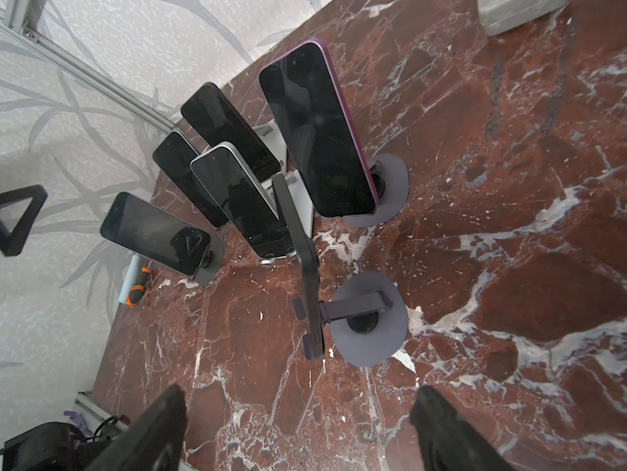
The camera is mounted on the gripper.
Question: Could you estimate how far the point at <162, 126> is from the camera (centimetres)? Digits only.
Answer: 90

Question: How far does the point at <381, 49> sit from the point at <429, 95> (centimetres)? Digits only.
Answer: 12

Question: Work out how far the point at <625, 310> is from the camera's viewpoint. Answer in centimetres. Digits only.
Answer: 20

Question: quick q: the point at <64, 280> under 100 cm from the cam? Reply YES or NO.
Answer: YES

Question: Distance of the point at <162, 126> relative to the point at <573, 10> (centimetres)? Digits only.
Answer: 96

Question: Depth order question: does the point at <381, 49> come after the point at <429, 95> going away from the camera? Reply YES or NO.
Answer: YES

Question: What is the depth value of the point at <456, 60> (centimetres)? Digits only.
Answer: 33

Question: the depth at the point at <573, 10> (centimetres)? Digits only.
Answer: 27

